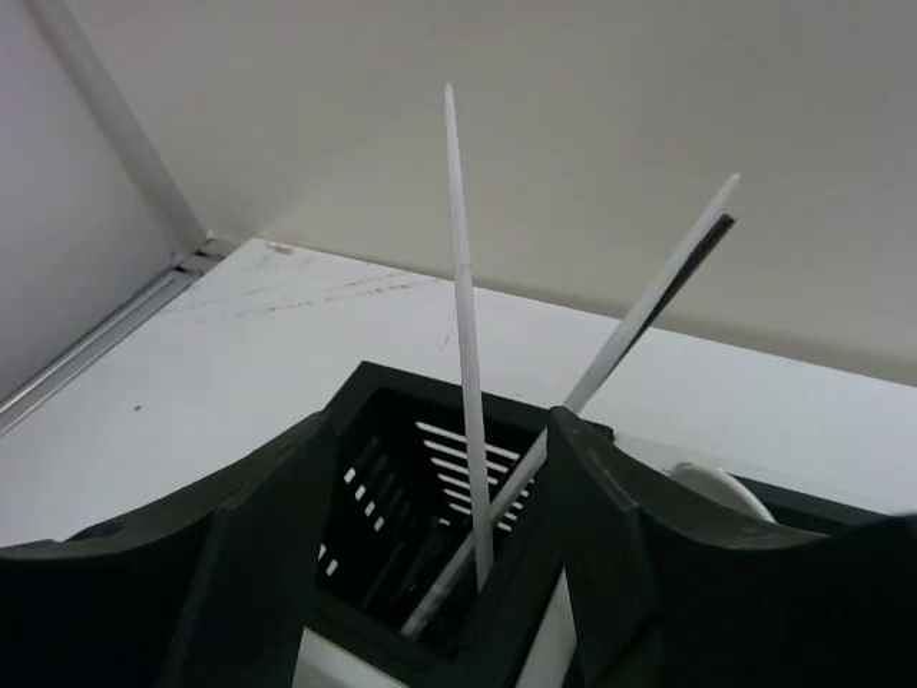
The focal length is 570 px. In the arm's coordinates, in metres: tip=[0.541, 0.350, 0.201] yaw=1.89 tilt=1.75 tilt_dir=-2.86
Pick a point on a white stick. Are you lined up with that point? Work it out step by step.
White stick: at (479, 552)
Spot straight below the gripper: (475, 535)
Offset right in the picture ≈ 0.001 m
Offset up in the picture ≈ -0.004 m
Picture right, in the arm's axes = (cos(yaw), sin(yaw)) = (cos(1.89), sin(1.89)) = (-0.314, 0.949)
Picture up, in the arm's axes = (-sin(yaw), cos(yaw)) = (-0.949, -0.314)
Move = offset right × picture right + offset up × picture up = 0.001 × (-0.314, 0.949) + (-0.004) × (-0.949, -0.314) = (0.003, 0.002) m
Goal = tip + move = (0.541, 0.350) + (0.003, 0.002) = (0.544, 0.352) m
Length of the move = √(0.003² + 0.002²) = 0.004 m
Lined up (within 0.02 m)? 0.004 < 0.02, so yes
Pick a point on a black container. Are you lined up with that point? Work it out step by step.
Black container: at (399, 516)
Spot straight below the gripper: (475, 535)
Offset right in the picture ≈ -0.042 m
Offset up in the picture ≈ 0.047 m
Picture right, in the arm's axes = (cos(yaw), sin(yaw)) = (cos(1.89), sin(1.89)) = (-0.314, 0.949)
Picture up, in the arm's axes = (-sin(yaw), cos(yaw)) = (-0.949, -0.314)
Move = offset right × picture right + offset up × picture up = -0.042 × (-0.314, 0.949) + 0.047 × (-0.949, -0.314) = (-0.031, -0.055) m
Goal = tip + move = (0.541, 0.350) + (-0.031, -0.055) = (0.510, 0.295) m
Length of the move = √((-0.031)² + (-0.055)²) = 0.063 m
Lined up (within 0.02 m)? 0.063 ≥ 0.02, so no
